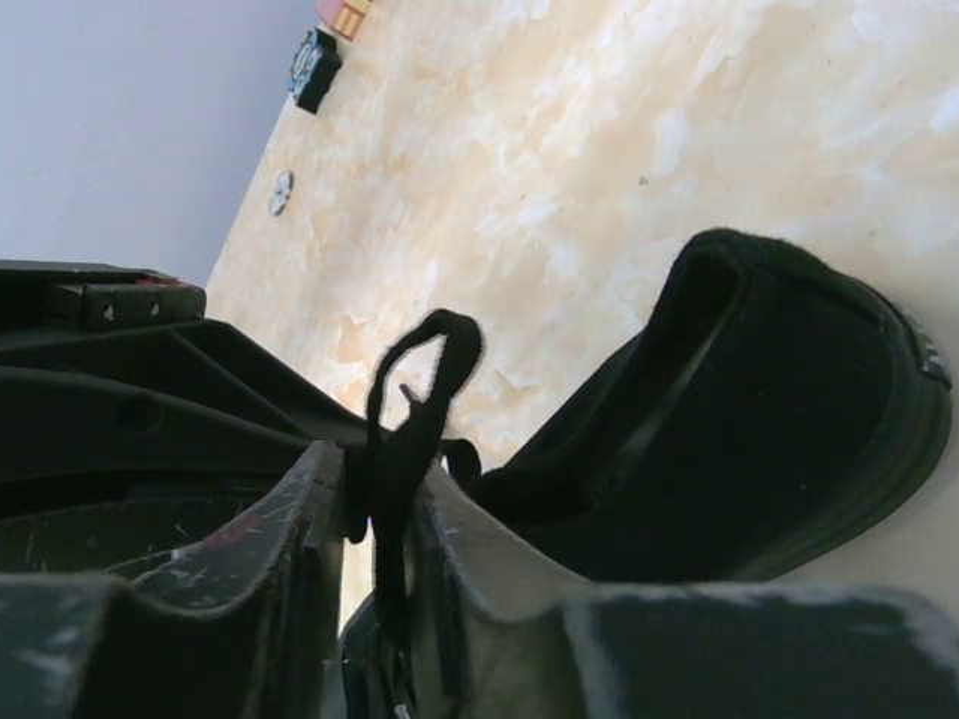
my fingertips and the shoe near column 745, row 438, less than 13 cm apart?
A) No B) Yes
B)
